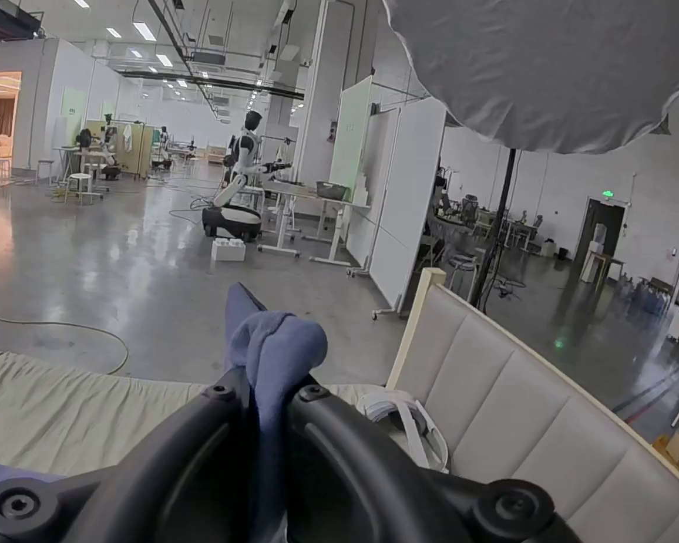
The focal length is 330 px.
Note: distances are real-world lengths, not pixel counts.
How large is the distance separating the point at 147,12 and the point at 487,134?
22.999 feet

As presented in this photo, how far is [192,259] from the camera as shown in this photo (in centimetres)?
296.6

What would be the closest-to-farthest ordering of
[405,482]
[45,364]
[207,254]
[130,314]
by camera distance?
[405,482] < [45,364] < [130,314] < [207,254]

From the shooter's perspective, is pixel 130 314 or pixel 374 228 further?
pixel 374 228

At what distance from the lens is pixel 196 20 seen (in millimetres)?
5202

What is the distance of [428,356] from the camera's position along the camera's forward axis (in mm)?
859

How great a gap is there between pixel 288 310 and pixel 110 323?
126.3 cm

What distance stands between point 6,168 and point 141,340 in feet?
19.803

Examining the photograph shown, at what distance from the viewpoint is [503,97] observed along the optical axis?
2.426 feet

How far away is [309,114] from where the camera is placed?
505.9 centimetres

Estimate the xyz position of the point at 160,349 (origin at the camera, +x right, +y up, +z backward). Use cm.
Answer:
(-94.4, -44.8, -160.4)

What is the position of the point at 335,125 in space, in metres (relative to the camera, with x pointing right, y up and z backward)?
(-0.006, 2.395, -5.213)

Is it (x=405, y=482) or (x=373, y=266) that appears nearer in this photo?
(x=405, y=482)

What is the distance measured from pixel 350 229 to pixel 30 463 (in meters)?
3.987

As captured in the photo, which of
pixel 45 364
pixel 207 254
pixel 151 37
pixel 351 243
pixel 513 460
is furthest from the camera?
pixel 151 37

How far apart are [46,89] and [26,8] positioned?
1.809 metres

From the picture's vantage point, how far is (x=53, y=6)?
10.673 feet

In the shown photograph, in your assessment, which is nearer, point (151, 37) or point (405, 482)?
point (405, 482)

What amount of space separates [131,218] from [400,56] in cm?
543.4

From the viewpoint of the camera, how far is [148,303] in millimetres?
2015

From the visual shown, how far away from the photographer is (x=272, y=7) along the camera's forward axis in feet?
16.508

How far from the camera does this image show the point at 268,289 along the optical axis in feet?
9.091

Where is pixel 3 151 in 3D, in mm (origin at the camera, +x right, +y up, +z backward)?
(-6437, 2229, -3863)
